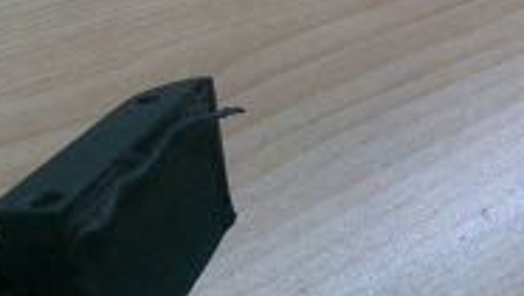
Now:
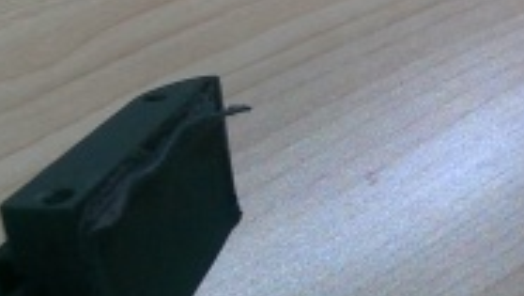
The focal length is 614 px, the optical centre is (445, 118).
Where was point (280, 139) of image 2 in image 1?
[397, 171]
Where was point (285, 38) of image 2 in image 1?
[400, 72]
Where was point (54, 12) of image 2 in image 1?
[190, 42]
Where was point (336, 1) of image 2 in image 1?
[446, 38]
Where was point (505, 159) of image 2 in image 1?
out of view
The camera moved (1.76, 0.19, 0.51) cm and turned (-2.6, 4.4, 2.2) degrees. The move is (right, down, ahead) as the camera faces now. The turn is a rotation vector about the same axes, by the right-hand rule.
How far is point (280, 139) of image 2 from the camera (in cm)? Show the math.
In image 1: (397, 171)
Lens distortion: small
With the camera's turn undone = (397, 171) rotated by (2.6, -4.4, -2.2) degrees = (351, 146)
Parallax in x = 351 - 280 = 71 px
Pixels from centre = 351 - 445 = -94 px
Depth = (focal length * move right - pixels from centre * move ahead) / parallax = (614 * 1.76 - (-94) * 0.51) / 71 = (1080.64 - (-47.94)) / 71 = 1128.58 / 71 = 15.9 cm
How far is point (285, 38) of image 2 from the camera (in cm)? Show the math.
In image 1: (400, 72)
Lens distortion: small
With the camera's turn undone = (400, 72) rotated by (2.6, -4.4, -2.2) degrees = (350, 46)
Parallax in x = 350 - 285 = 65 px
Pixels from centre = 350 - 445 = -95 px
Depth = (focal length * move right - pixels from centre * move ahead) / parallax = (614 * 1.76 - (-95) * 0.51) / 65 = (1080.64 - (-48.45)) / 65 = 1129.09 / 65 = 17.4 cm
